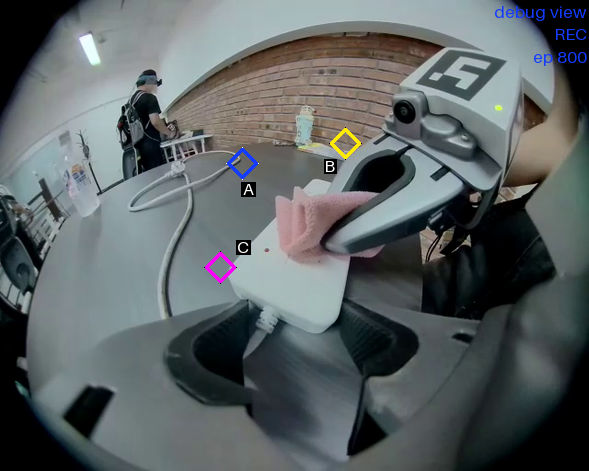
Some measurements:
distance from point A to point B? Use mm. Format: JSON {"answer_mm": 587}
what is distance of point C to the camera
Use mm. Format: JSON {"answer_mm": 127}
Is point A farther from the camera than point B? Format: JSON {"answer": false}
